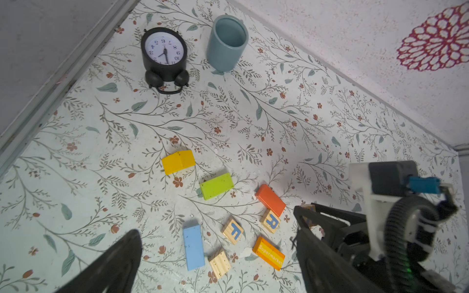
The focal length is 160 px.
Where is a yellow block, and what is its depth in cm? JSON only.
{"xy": [181, 160], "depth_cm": 28.7}
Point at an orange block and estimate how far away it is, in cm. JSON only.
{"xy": [266, 195], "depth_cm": 33.1}
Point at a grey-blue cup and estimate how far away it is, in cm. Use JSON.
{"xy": [228, 35], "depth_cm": 35.7}
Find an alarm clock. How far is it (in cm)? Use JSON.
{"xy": [163, 46], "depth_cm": 32.7}
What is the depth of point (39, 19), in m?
0.270
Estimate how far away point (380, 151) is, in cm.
47.8
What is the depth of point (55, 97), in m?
0.295
